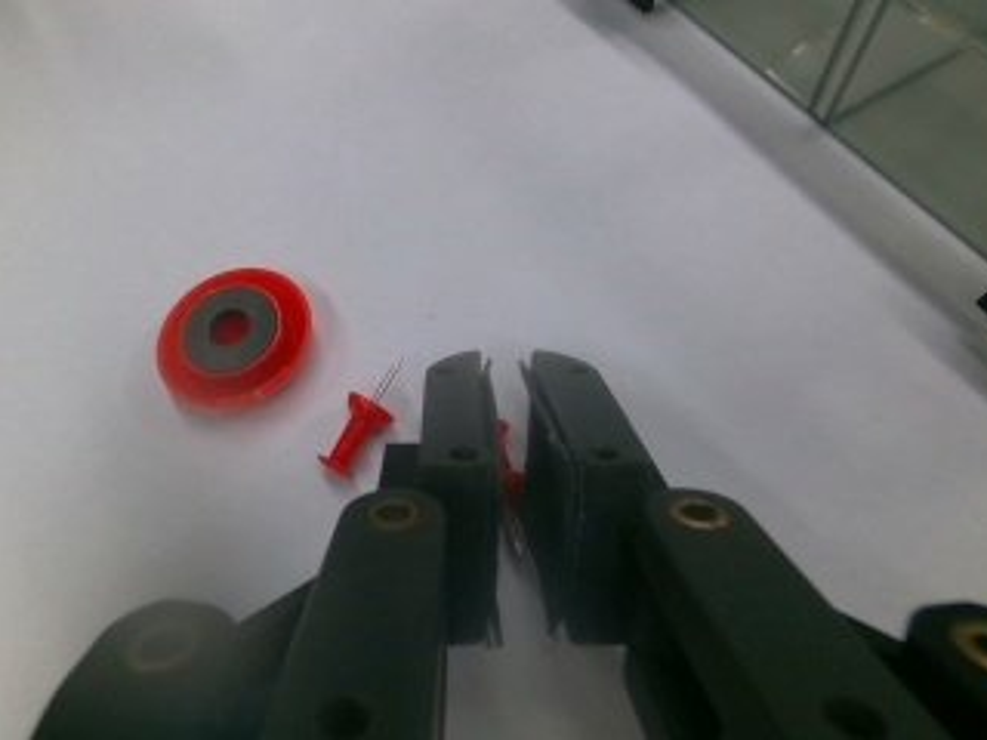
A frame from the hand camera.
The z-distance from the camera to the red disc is 123 mm.
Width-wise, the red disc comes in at 28 mm.
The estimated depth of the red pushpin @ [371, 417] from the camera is 113 mm.
